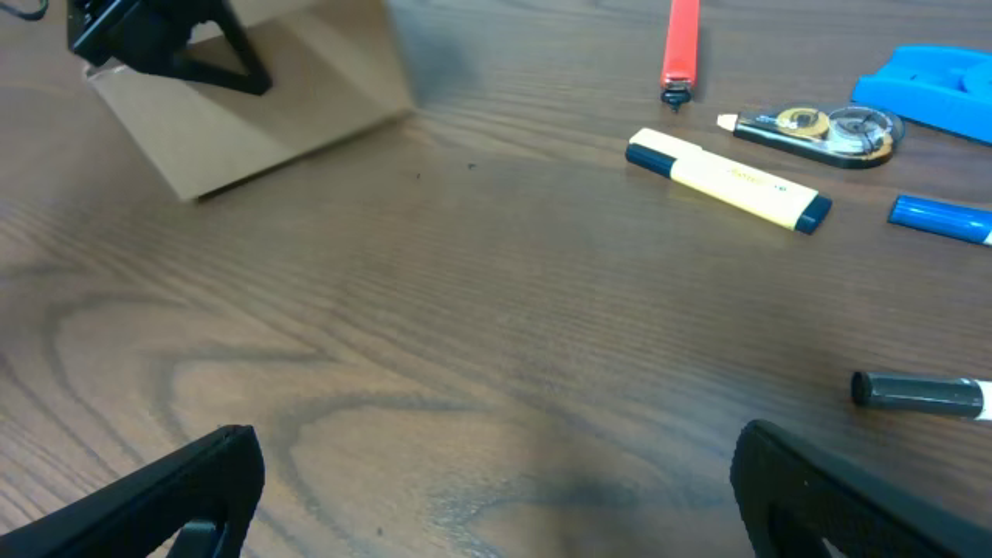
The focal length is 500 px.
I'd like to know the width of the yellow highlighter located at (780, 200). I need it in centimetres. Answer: To grasp the yellow highlighter located at (780, 200), the gripper must open about 2.3 centimetres.
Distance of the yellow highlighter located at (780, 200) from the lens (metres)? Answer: The yellow highlighter located at (780, 200) is at a depth of 0.266 metres.
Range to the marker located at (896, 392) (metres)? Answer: The estimated depth of the marker located at (896, 392) from the camera is 0.195 metres.
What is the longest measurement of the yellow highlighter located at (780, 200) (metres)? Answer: The longest side of the yellow highlighter located at (780, 200) is approximately 0.115 metres.
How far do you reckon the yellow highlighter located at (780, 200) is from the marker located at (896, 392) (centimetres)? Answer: The direct distance between the yellow highlighter located at (780, 200) and the marker located at (896, 392) works out to 11.1 centimetres.
